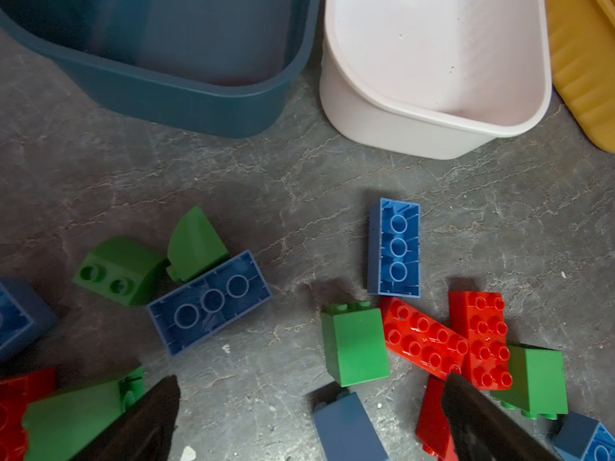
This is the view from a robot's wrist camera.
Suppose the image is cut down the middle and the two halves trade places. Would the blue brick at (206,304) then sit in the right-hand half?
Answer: Yes.
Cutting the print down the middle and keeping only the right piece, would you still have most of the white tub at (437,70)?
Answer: Yes.
